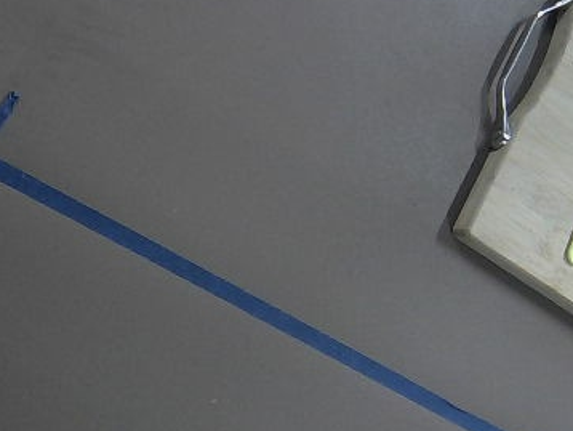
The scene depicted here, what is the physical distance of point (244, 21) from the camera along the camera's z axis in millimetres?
410

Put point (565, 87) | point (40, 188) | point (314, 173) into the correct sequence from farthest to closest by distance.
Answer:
point (565, 87) → point (314, 173) → point (40, 188)

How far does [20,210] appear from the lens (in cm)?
36.5

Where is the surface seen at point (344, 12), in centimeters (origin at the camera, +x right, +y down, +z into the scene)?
(3.4, -11.7, 43.1)

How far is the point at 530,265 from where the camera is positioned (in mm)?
450

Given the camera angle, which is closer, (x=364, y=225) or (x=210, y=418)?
(x=210, y=418)

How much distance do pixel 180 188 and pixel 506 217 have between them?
0.631 ft

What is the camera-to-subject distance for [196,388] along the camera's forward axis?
15.44 inches

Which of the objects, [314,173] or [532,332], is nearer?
[314,173]

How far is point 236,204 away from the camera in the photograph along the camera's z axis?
0.40m

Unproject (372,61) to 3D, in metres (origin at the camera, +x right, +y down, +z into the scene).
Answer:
(0.049, -0.089, 0.436)

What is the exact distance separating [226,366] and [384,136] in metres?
0.16

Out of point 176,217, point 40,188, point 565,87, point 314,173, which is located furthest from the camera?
point 565,87

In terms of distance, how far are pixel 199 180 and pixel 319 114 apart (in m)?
0.08

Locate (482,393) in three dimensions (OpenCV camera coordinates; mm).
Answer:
(115, 104, 451)

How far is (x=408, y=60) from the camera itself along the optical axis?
44.4 centimetres

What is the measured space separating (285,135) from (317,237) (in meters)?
0.06

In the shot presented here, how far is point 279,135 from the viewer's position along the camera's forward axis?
0.41 m

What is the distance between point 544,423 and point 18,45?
0.37 metres

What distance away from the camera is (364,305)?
0.43 metres

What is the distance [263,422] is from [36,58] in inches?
8.89

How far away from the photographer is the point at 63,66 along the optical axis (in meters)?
0.38

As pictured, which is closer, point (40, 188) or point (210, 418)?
point (40, 188)
